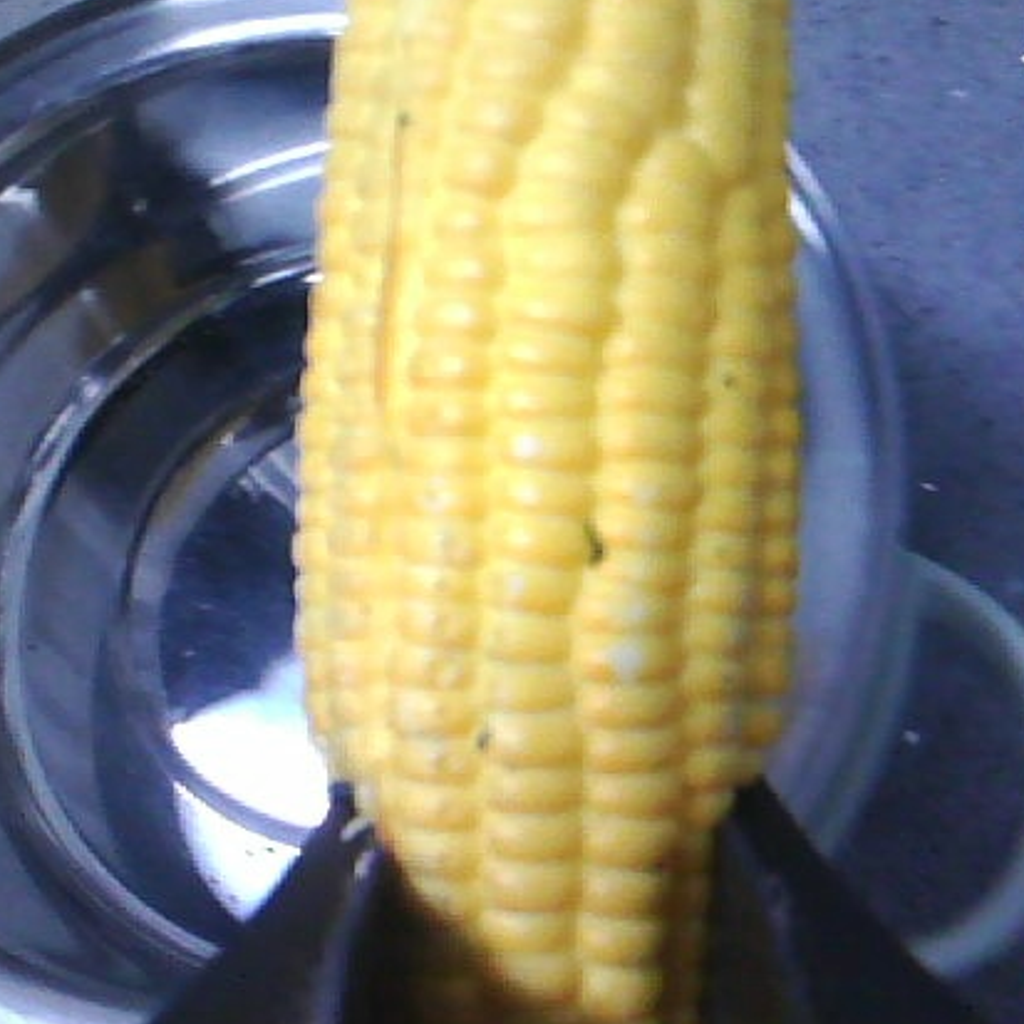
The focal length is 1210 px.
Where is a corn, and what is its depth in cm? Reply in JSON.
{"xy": [544, 549], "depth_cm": 8.9}
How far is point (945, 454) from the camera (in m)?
0.34
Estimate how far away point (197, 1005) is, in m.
0.08
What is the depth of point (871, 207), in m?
0.38
